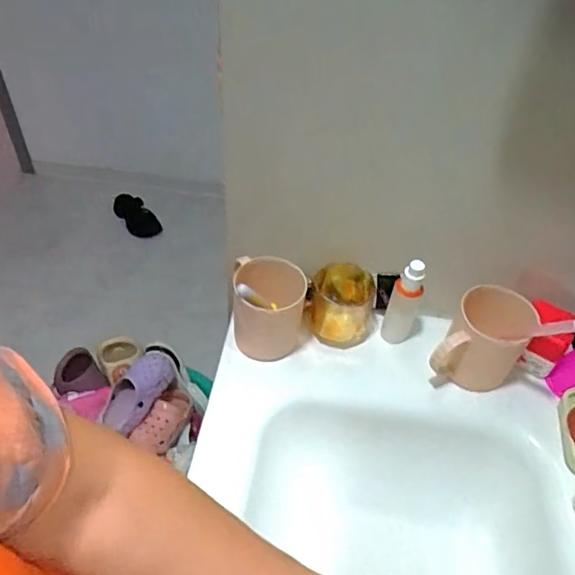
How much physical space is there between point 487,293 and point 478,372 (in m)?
0.097

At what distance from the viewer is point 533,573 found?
61.5cm

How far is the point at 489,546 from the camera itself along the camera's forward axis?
637 mm

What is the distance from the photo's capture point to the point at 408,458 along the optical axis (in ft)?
2.175

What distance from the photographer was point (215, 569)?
32.7 cm

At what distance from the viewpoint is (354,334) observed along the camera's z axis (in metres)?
0.698

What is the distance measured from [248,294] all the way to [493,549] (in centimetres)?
42.7

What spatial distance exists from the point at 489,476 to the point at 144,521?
1.604 ft

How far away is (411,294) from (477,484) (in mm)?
249

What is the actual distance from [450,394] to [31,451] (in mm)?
534

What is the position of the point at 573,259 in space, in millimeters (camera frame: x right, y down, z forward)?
(358, -35, 677)

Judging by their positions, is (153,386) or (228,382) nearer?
(228,382)

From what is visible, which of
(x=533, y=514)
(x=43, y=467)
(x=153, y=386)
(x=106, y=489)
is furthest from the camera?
(x=153, y=386)

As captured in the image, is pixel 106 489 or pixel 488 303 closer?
pixel 106 489

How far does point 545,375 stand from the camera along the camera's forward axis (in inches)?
26.60

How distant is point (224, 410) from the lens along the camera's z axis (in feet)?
2.062

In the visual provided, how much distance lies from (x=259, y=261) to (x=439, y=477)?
1.161 feet

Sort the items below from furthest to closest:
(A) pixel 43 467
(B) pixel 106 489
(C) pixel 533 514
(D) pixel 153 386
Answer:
(D) pixel 153 386 > (C) pixel 533 514 > (B) pixel 106 489 > (A) pixel 43 467

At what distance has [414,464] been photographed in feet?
2.171

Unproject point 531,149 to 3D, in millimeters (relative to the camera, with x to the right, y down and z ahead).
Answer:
(272, -153, 606)

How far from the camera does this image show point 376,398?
659mm

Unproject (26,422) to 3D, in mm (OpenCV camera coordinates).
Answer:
(-123, 64, 242)
